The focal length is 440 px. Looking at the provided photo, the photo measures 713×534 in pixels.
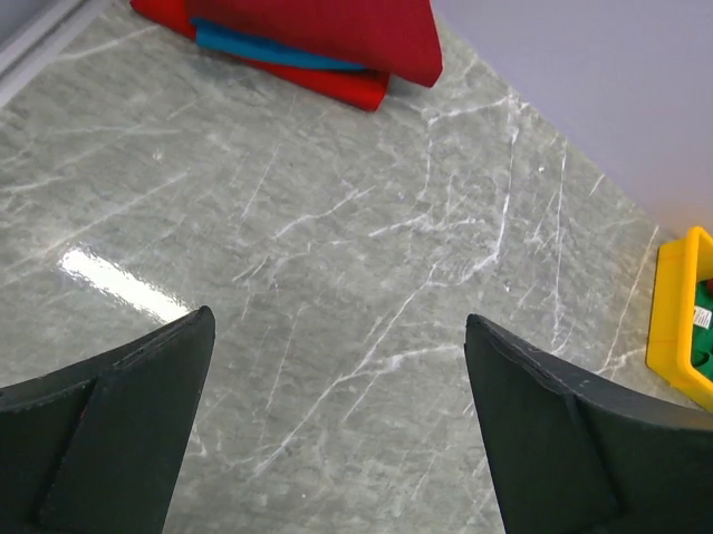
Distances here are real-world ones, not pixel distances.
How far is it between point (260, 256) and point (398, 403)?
19.5 centimetres

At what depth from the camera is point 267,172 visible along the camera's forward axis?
416 mm

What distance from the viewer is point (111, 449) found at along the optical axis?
8.8 cm

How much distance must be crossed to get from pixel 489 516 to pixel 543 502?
433 millimetres

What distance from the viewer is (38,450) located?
68 millimetres

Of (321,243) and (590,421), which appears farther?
(321,243)

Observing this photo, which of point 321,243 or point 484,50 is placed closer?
point 321,243

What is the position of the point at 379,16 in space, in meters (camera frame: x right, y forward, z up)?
(0.023, 0.421, 0.243)

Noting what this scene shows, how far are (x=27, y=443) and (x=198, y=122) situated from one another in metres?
0.38

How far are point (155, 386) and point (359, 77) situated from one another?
1.391 feet

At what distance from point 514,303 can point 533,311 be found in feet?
0.11

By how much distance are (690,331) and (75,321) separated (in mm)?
728

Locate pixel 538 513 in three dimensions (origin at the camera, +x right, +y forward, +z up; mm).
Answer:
(38, 89, -51)

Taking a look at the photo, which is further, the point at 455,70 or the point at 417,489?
the point at 455,70

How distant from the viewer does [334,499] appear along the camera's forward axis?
37.8 centimetres

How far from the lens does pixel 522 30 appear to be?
562mm

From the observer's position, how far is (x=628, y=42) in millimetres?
527

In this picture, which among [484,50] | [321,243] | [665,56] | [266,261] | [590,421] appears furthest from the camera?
[484,50]

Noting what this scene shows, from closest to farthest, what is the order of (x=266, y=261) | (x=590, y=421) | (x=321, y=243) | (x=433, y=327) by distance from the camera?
(x=590, y=421) → (x=266, y=261) → (x=321, y=243) → (x=433, y=327)

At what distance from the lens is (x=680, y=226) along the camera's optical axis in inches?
28.60

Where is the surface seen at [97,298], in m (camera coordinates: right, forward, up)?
(-0.196, 0.328, -0.024)

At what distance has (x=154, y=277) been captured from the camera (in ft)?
1.15

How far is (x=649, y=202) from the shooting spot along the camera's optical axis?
2.324ft
